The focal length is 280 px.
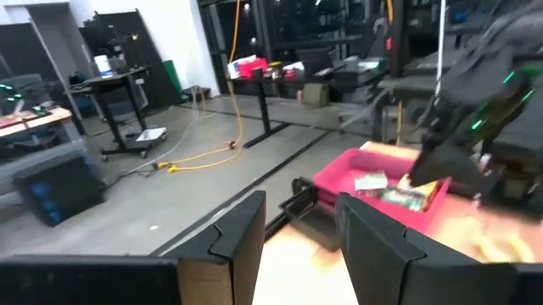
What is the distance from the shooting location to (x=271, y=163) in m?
2.736

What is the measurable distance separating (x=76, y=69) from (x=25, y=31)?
0.764 meters

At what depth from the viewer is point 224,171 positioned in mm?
2740

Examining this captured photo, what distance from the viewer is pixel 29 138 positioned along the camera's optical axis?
2532mm

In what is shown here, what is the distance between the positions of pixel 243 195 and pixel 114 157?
2.215m

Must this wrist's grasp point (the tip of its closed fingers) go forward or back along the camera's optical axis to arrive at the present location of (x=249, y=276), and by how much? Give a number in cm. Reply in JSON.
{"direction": "back", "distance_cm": 3.4}

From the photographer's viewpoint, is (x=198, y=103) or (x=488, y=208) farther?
(x=198, y=103)

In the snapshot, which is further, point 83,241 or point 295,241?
point 83,241

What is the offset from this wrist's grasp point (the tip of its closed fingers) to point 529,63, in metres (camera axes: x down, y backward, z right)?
(-0.129, -0.214, 0.294)

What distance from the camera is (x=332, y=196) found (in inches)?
24.38

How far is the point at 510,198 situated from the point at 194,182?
243.0 cm

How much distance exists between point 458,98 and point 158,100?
5.089 meters

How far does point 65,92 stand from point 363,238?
427.5cm

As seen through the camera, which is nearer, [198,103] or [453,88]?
[453,88]

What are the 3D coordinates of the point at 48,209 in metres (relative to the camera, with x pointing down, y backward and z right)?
(0.451, -2.249, -1.865)

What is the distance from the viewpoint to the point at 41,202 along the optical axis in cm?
220.3

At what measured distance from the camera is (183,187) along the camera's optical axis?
2581mm

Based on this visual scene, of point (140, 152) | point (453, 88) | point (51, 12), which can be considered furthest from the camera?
point (51, 12)

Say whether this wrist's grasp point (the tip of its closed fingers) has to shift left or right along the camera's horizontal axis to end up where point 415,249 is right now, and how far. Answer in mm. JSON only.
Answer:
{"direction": "right", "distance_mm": 22}

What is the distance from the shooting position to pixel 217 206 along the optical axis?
222.1 cm

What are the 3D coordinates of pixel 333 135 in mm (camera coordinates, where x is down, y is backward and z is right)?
(-218, -3099, 663)

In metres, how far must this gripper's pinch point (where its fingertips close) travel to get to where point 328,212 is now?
0.546

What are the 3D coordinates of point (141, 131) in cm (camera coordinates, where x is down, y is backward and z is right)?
(-33.0, -382.4, -185.7)

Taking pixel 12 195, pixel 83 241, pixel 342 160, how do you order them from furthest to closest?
pixel 12 195 > pixel 83 241 > pixel 342 160

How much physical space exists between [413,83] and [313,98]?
304.1 cm

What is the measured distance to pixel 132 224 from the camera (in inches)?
85.22

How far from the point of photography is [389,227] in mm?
74
